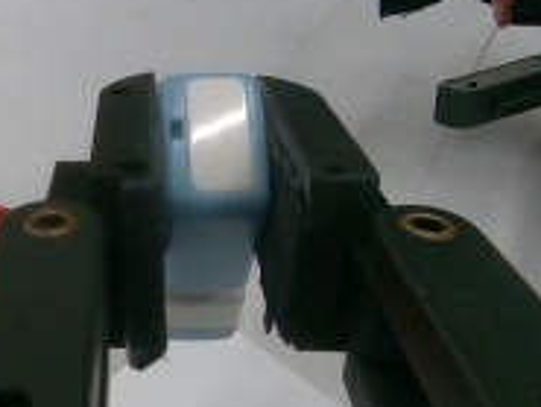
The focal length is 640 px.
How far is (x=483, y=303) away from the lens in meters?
0.070

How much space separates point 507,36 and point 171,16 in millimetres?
234

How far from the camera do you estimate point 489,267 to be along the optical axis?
3.03 inches

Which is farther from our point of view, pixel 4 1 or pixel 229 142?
pixel 4 1

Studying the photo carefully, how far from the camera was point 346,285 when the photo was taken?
9.2 centimetres

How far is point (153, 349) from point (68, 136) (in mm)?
197

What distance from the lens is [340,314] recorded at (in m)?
0.094

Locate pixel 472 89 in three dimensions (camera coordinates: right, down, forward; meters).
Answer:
(0.073, -0.043, 0.250)

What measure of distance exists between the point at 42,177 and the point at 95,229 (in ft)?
0.622

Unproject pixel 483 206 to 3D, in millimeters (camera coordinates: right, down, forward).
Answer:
(100, 1, 324)

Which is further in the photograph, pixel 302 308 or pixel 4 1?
pixel 4 1

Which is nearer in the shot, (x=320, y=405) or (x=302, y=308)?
(x=302, y=308)

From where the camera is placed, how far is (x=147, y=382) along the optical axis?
0.208m

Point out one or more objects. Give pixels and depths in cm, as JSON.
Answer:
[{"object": "stamp", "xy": [214, 191], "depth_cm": 9.9}]

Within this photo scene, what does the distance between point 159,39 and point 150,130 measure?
257 millimetres

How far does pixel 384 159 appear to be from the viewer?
1.067 ft

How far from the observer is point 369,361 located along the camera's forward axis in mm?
88

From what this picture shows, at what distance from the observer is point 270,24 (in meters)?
0.381
